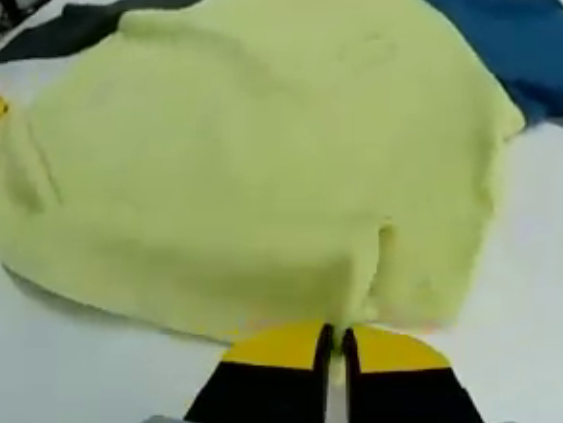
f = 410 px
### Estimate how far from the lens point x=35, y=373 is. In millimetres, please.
166

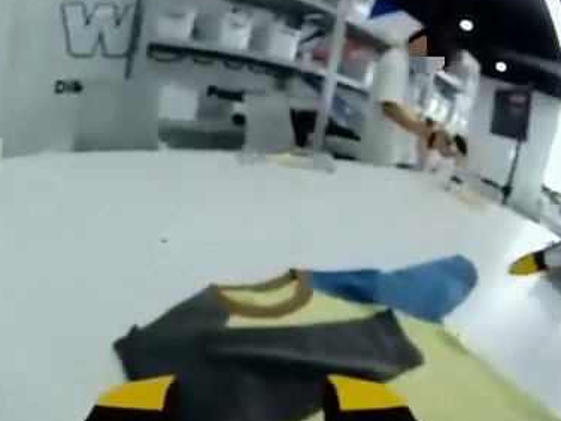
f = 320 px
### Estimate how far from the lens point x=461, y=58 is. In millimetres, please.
3987

